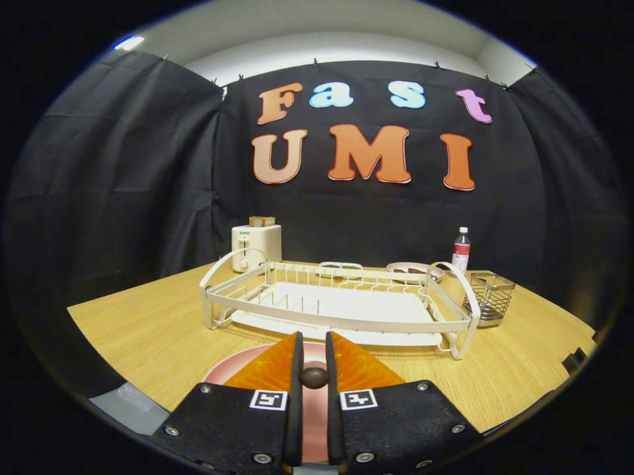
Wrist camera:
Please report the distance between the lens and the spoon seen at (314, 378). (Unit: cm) 8 centimetres or so.
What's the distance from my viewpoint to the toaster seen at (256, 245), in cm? It's about 62 centimetres away.
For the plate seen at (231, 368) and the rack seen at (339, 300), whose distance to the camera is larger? It would be the rack.
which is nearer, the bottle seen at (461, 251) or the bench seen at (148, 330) Looks like the bench.
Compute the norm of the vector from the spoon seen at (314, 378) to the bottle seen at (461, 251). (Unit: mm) About 716 millimetres, straight-line.
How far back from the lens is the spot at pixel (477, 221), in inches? Approximately 29 inches.
